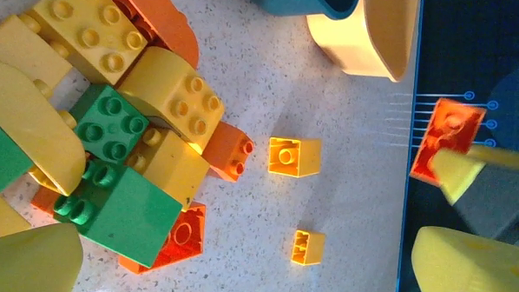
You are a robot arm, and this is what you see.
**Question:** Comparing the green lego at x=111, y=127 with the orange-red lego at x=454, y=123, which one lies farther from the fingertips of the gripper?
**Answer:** The orange-red lego.

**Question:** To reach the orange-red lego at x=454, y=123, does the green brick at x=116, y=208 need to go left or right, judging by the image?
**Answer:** Right.

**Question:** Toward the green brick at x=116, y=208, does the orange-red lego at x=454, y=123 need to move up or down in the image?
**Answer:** Down.

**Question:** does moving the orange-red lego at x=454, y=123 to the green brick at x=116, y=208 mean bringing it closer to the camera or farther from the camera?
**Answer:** Closer.

